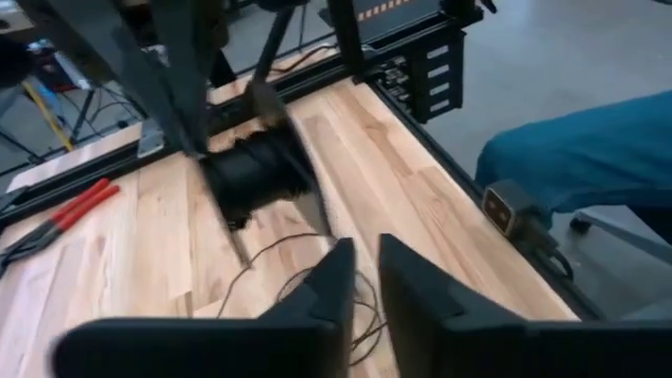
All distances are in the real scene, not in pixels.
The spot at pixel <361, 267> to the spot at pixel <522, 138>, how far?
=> 32.0 cm
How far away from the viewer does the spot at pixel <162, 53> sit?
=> 13.4 cm
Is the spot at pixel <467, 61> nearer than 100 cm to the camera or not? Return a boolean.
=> false
